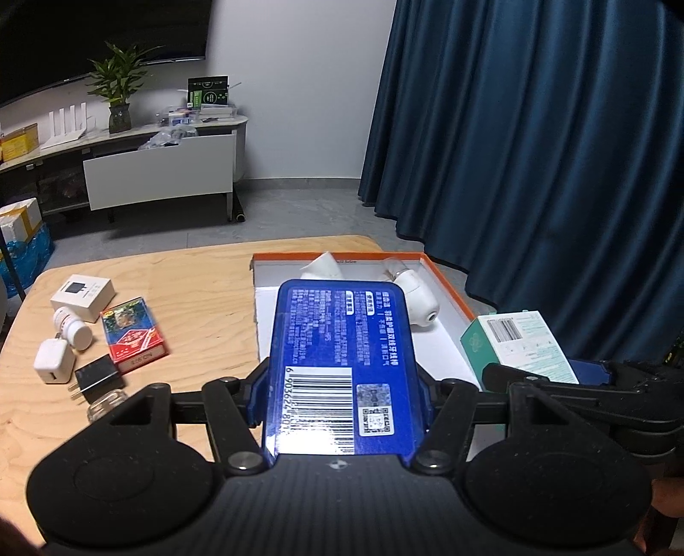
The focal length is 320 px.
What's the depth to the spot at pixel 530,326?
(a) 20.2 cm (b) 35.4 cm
a
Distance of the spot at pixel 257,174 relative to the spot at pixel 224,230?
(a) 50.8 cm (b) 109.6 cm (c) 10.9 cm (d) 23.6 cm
a
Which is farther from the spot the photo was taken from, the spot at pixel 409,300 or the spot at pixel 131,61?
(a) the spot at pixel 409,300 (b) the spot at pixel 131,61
b
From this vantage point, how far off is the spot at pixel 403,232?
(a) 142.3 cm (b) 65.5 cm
a
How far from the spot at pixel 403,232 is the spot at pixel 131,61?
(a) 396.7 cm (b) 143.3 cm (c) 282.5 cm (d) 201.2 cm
b
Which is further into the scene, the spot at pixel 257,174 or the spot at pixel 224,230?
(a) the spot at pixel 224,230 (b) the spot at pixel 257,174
b
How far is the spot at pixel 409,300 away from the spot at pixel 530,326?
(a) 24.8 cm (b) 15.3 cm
b
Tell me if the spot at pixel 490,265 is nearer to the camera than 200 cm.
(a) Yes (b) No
a
